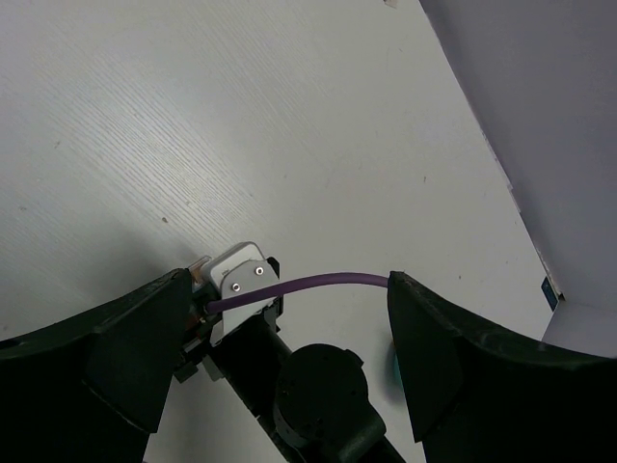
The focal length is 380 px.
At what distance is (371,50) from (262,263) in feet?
1.31

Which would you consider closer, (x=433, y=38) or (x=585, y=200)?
(x=433, y=38)

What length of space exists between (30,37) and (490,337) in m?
0.40

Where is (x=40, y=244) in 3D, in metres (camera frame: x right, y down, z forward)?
(-0.232, 0.008, 0.333)

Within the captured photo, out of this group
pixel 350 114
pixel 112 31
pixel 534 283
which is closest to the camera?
pixel 112 31

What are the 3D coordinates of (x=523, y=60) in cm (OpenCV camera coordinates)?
(33.7, -26.5, 56.7)

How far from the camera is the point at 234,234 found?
435 millimetres

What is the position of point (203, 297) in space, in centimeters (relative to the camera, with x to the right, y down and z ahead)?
(-6.3, 4.1, 24.6)

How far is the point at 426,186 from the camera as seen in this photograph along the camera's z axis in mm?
613

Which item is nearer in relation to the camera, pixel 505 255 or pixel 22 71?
pixel 22 71

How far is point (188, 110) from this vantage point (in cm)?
39.3

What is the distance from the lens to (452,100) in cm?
62.7

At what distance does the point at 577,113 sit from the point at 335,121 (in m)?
0.40

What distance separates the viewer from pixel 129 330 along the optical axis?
0.10 metres

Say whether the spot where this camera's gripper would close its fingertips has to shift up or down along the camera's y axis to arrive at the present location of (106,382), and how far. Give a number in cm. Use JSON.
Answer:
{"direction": "down", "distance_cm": 1.7}

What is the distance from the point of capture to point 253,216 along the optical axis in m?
0.45

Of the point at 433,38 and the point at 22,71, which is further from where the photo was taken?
the point at 433,38

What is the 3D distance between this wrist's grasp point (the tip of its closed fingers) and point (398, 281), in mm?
43

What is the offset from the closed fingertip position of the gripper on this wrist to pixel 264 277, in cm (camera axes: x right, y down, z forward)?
(-2.0, 1.2, 11.3)

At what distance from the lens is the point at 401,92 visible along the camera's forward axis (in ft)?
1.84

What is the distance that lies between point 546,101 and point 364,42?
0.32 meters

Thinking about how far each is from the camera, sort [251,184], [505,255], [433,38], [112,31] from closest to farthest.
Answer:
1. [112,31]
2. [251,184]
3. [433,38]
4. [505,255]

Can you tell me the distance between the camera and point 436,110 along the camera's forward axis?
0.61 metres

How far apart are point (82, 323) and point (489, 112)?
0.74 metres

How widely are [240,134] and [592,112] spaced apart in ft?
1.75

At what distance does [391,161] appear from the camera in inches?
22.17

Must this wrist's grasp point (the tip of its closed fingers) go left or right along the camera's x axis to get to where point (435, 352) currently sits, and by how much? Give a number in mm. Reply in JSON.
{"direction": "right", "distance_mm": 39}
